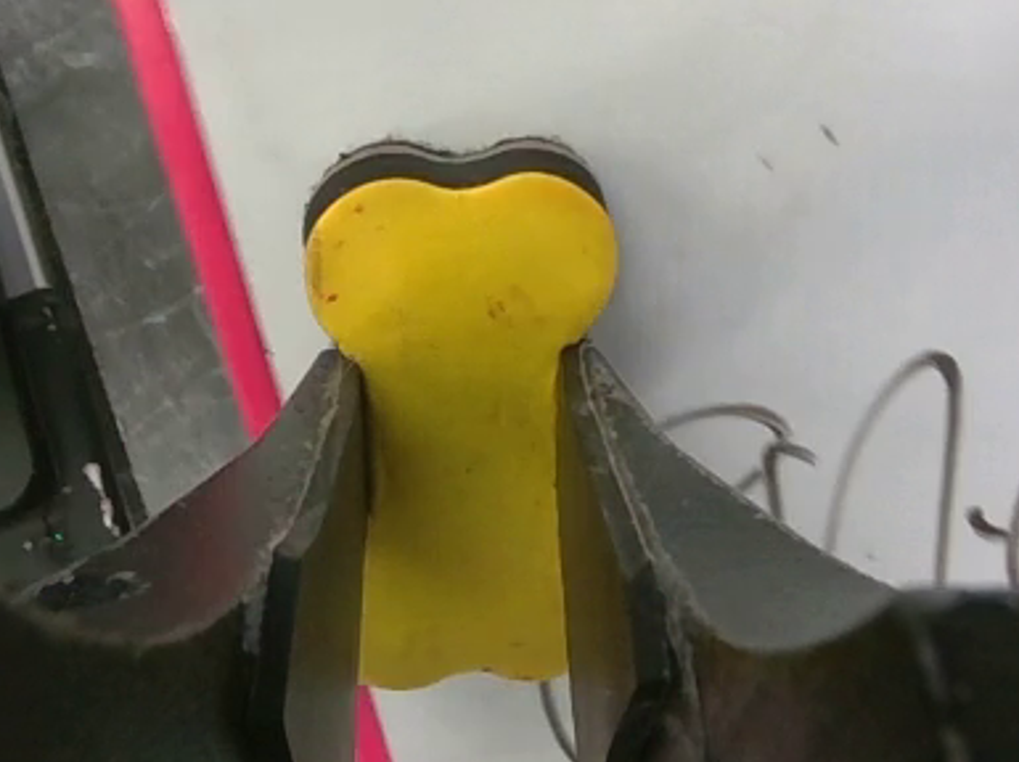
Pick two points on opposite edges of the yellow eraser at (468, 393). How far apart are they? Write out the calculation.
Physical size ≈ 6.7 cm
Opposite edges: (455, 153), (485, 671)
Size in pixels = √((485 - 455)² + (671 - 153)²) = 519 px
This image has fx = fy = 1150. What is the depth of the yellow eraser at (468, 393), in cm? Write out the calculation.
Depth = focal length × physical size / size in pixels = 1150 × 6.7 / 519 = 14.8 cm
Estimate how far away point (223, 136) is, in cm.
14.7
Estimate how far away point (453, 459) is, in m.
0.142
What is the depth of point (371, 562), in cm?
14.5
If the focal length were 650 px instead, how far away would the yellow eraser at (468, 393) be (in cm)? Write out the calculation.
Depth = focal length × physical size / size in pixels = 650 × 6.7 / 519 = 8.4 cm
